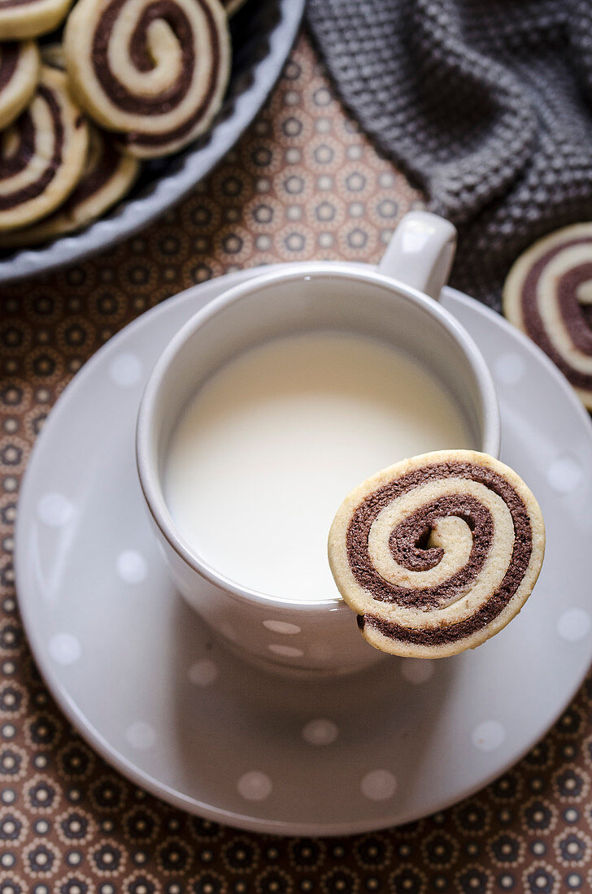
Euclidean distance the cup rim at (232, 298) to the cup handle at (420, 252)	50 millimetres
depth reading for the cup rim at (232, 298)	330 millimetres
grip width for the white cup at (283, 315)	89 millimetres
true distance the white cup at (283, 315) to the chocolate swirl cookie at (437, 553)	93 millimetres
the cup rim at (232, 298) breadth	85 millimetres
